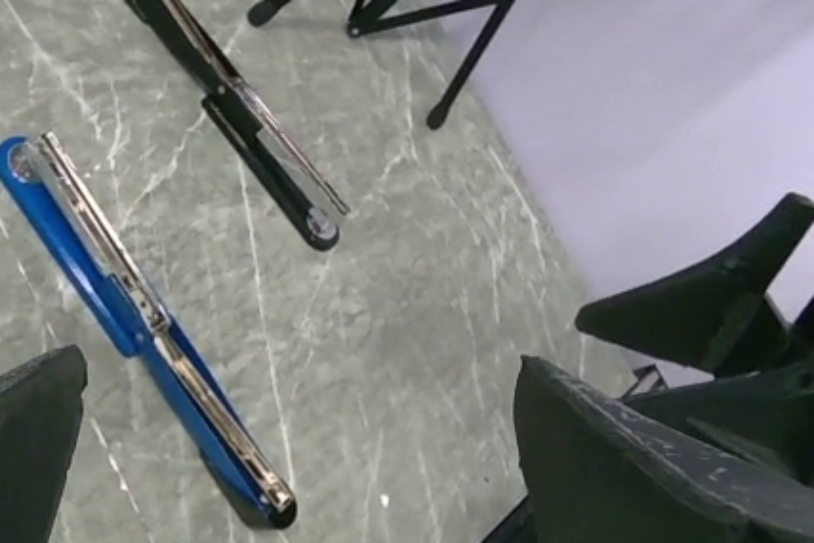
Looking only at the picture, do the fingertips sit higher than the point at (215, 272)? No.
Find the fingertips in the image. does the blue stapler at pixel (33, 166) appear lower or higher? Higher.
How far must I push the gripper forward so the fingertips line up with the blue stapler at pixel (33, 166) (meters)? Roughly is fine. About 0.25 m.
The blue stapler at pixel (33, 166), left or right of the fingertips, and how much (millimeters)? Left by 173 mm.
